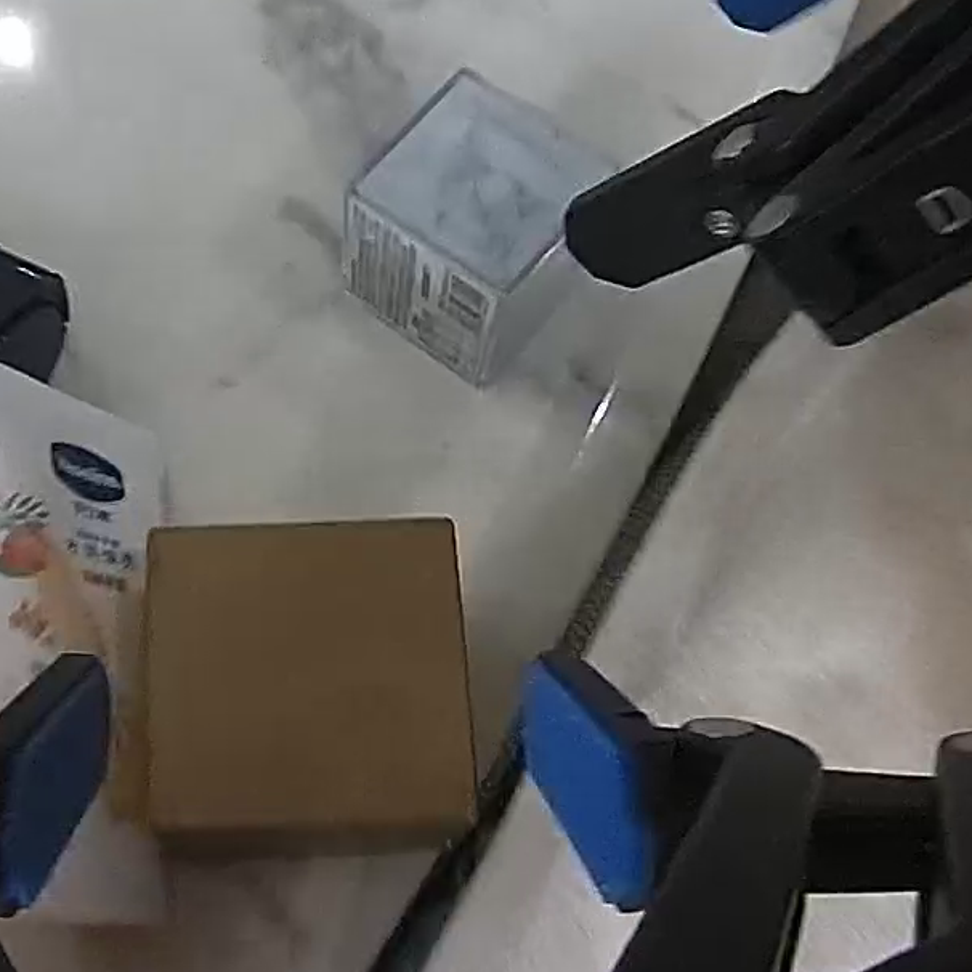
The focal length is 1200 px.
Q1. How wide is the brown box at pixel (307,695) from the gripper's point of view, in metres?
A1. 0.057 metres

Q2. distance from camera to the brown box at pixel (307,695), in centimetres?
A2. 20.9 centimetres

